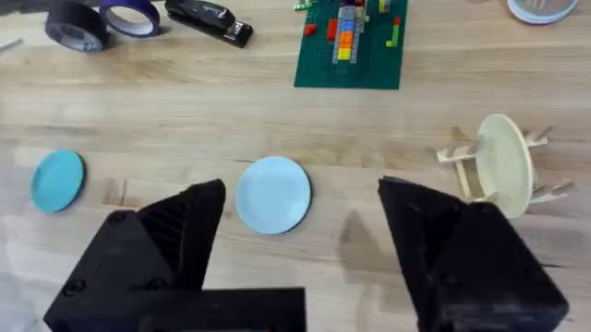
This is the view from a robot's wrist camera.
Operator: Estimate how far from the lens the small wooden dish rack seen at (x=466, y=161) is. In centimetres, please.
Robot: approximately 43.6 cm
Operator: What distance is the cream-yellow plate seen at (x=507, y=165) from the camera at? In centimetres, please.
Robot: approximately 35.8 cm
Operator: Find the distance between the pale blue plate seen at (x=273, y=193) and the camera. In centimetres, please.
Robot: approximately 49.3 cm
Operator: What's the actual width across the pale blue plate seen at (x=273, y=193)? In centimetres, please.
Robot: approximately 11.7 cm
